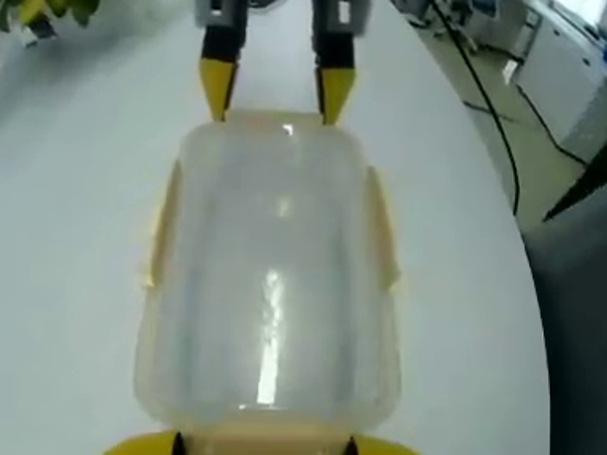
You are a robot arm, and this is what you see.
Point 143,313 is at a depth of 8.1 inches.
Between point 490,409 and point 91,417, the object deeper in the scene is point 490,409.
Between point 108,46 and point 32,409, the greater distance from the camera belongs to point 108,46.
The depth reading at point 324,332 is 7.1 inches.
